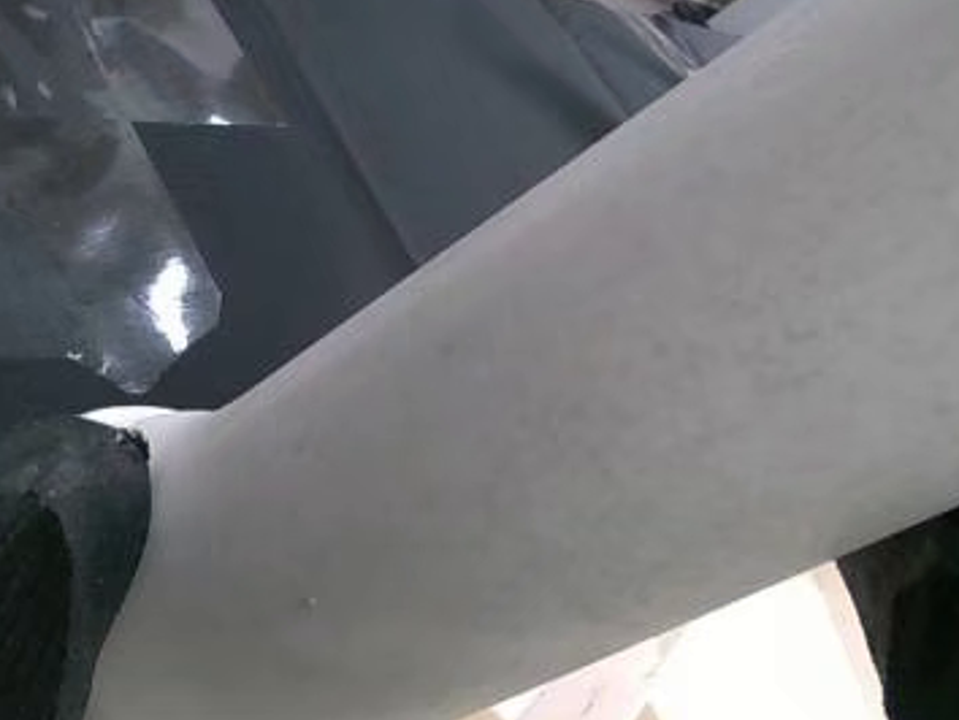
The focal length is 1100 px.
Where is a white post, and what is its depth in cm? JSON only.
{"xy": [922, 244], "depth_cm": 5.8}
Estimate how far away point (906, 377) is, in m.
0.061
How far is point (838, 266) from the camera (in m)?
0.060
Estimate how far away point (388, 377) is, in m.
0.078
